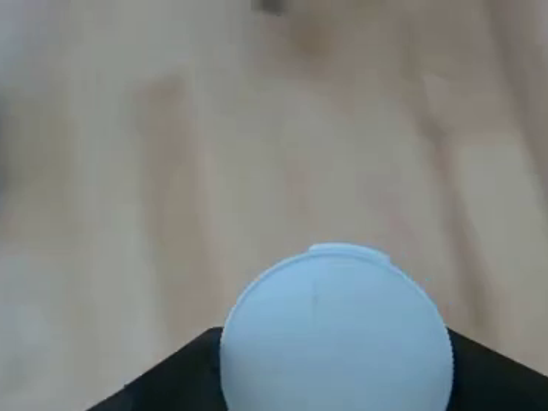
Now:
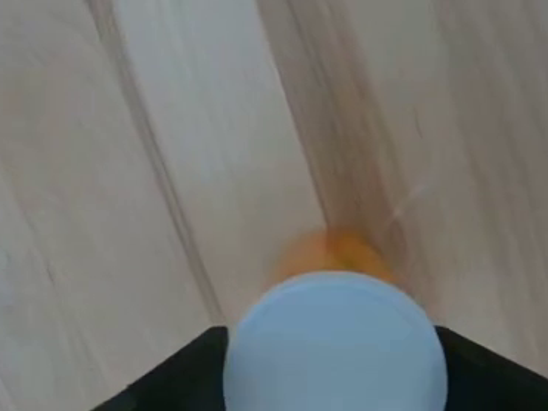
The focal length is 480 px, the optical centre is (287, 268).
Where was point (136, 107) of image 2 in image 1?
hidden
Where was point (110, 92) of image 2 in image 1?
hidden
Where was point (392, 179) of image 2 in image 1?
out of view
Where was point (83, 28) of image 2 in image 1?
hidden
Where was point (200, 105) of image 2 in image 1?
hidden
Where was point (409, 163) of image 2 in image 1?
out of view
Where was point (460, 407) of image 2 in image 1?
on the gripper
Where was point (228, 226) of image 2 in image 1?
out of view
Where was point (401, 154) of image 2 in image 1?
out of view
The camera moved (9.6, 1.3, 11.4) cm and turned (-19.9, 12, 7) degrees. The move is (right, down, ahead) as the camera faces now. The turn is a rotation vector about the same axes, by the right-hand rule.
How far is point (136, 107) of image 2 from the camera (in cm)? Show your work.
In image 1: hidden, so can't triangulate
Depth: about 14.6 cm
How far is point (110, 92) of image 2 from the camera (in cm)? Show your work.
In image 1: hidden, so can't triangulate
Depth: about 14.5 cm
